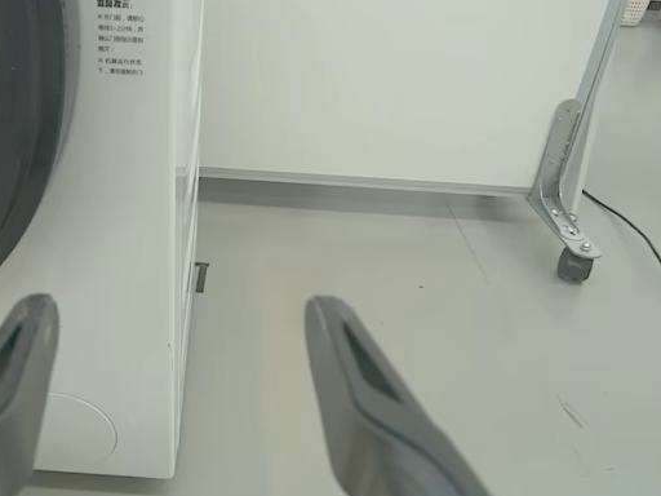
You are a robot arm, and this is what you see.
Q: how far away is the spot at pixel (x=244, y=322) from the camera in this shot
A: 84.2 centimetres
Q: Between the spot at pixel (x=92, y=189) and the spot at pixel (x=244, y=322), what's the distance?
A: 46.4 centimetres
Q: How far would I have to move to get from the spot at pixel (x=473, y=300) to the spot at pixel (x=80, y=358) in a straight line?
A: 63.7 centimetres
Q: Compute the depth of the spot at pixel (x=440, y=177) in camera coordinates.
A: 112.2 centimetres
